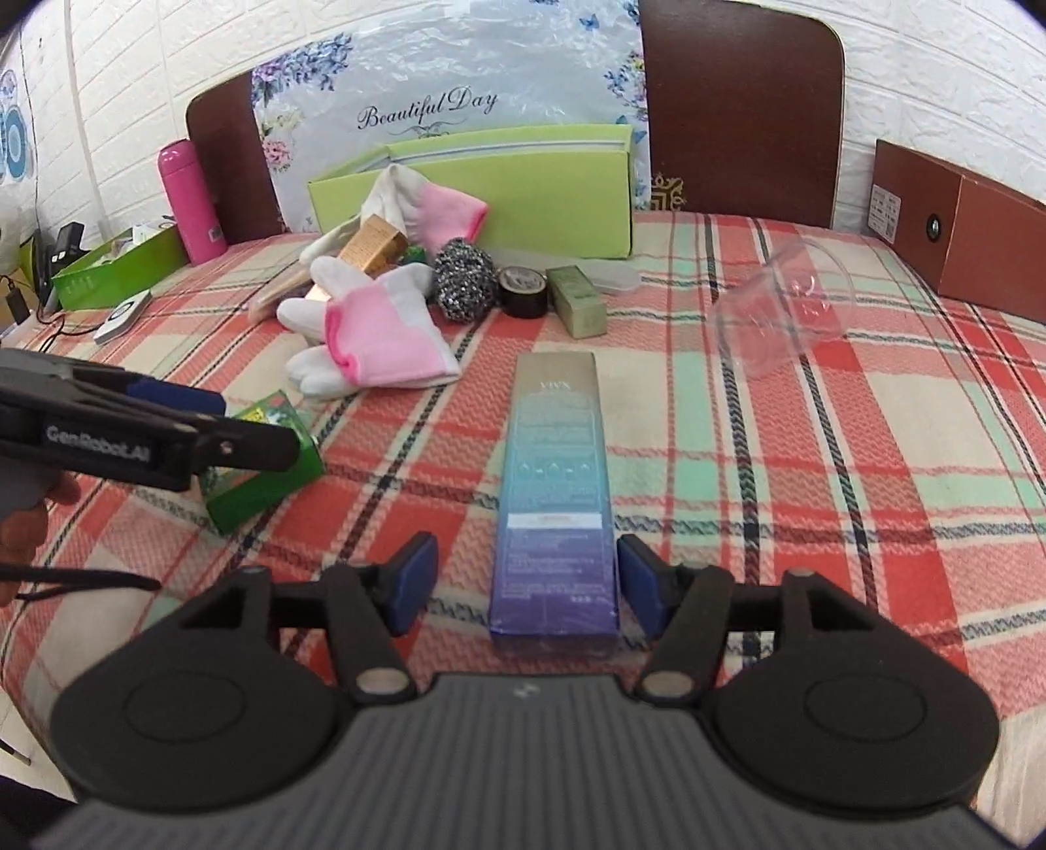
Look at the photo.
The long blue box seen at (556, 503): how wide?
3.9 centimetres.
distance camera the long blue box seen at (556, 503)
16.6 centimetres.
